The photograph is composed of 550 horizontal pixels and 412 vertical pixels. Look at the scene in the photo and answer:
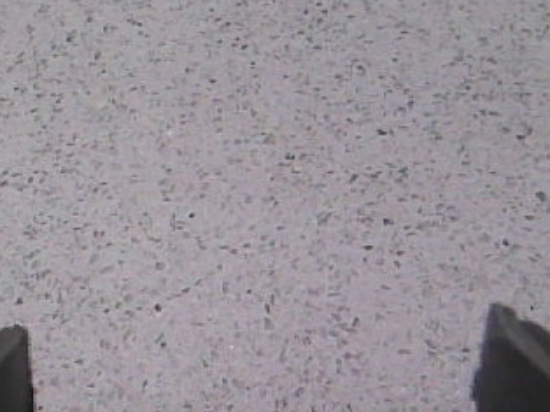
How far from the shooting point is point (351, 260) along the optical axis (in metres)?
0.257

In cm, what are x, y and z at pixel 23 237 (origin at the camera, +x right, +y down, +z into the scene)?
(-7.7, 1.0, 26.2)

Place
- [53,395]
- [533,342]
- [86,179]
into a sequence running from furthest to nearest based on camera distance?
[86,179] > [53,395] > [533,342]

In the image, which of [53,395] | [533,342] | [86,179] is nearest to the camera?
[533,342]

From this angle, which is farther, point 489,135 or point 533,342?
point 489,135

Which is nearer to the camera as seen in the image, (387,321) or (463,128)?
(387,321)

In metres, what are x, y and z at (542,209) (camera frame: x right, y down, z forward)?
(0.081, 0.001, 0.266)

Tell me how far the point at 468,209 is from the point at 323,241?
4.6 cm

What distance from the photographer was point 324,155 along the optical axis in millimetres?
277

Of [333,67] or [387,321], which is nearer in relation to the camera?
[387,321]

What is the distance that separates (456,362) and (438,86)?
0.321ft

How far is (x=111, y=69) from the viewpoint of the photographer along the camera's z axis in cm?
29.7

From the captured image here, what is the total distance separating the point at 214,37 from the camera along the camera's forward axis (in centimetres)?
30.4

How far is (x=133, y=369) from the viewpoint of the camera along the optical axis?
240 millimetres

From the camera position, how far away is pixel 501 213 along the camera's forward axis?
265mm

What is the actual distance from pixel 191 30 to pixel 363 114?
71 mm

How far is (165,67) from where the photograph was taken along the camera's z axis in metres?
0.297

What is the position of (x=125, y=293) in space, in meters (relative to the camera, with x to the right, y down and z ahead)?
(-0.044, 0.026, 0.252)

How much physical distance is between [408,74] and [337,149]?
4.0 centimetres

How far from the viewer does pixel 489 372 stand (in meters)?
0.114

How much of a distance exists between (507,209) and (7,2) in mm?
192

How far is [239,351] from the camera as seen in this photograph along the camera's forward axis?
24.3 cm

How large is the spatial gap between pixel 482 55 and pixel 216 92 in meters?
0.093
